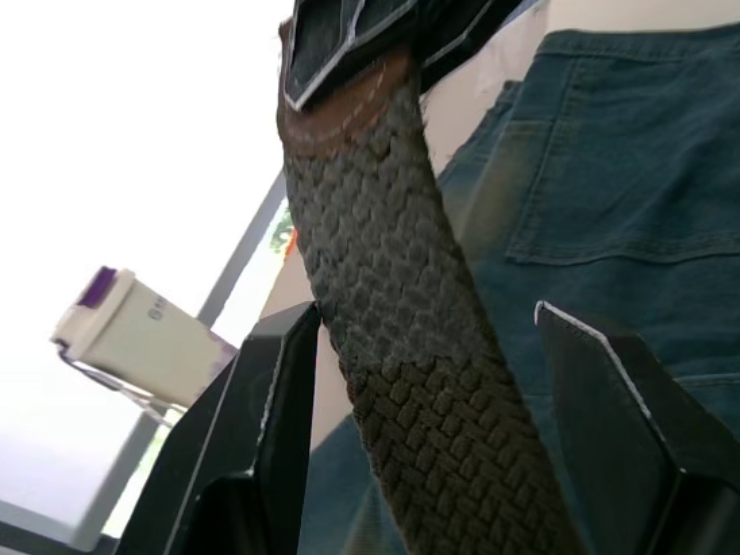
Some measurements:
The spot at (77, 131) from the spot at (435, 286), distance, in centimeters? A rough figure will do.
Around 83 centimeters.
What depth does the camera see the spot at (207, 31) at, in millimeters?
Roughly 924 millimeters from the viewpoint.
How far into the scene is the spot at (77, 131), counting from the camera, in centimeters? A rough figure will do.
Somewhere near 77 centimeters.
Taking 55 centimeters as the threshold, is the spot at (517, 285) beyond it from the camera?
No
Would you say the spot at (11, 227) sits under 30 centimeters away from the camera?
No
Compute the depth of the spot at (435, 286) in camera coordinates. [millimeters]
I'd estimate 87 millimeters.
